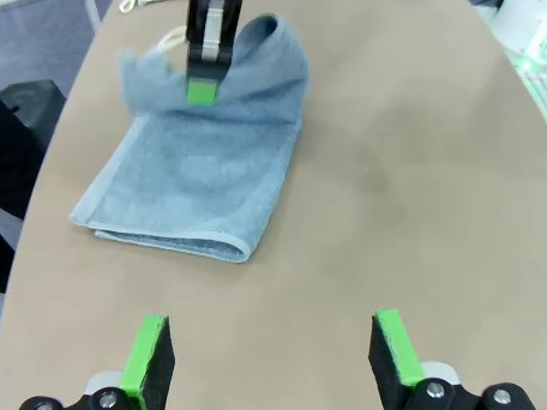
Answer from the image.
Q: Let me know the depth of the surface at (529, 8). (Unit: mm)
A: 671 millimetres
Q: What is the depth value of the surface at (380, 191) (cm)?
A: 40.7 centimetres
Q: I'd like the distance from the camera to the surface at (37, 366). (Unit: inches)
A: 12.4 inches
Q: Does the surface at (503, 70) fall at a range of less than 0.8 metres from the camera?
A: Yes
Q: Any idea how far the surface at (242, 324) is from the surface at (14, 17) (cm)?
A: 309.8 centimetres
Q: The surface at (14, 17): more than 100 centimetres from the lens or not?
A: Yes
